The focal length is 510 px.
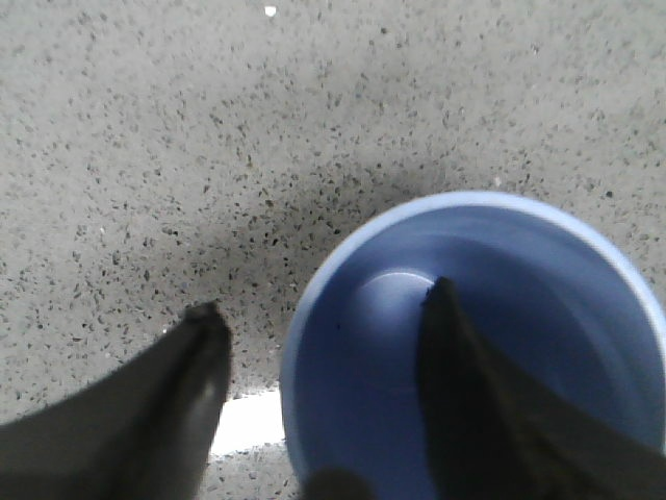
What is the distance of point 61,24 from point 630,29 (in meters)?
0.241

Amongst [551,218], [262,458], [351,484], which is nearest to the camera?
[351,484]

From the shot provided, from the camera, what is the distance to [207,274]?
0.206 m

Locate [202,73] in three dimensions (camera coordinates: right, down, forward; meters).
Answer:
(-0.055, -0.064, 0.215)

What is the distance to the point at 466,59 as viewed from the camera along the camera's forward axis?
21.7 cm

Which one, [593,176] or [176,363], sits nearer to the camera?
[176,363]

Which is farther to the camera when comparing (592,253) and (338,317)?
(338,317)

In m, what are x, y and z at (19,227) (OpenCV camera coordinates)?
(-0.127, 0.000, 0.207)

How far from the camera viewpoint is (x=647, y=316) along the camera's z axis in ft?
0.331

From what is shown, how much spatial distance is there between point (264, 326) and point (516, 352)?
9.7 centimetres

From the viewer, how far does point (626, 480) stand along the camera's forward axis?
0.201 feet

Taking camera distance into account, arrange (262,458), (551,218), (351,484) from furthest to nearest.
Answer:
(262,458) > (551,218) > (351,484)

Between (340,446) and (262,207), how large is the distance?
4.18 inches

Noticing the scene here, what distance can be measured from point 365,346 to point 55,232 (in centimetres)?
13.3

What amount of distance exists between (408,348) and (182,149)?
0.122m

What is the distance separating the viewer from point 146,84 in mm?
214

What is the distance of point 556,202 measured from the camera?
0.211 m

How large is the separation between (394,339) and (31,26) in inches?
7.86

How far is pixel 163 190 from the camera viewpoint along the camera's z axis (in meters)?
0.210

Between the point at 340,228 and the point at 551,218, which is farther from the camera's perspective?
the point at 340,228

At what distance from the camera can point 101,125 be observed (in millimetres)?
212

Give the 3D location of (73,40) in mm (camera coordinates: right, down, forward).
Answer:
(-109, -78, 216)

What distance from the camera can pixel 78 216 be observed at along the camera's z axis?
0.682 feet
